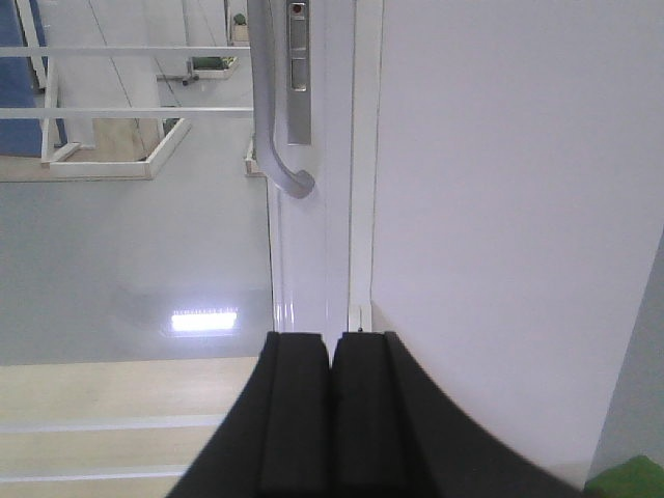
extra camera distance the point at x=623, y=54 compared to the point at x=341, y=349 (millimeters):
500
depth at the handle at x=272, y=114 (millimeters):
599
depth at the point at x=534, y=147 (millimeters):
651
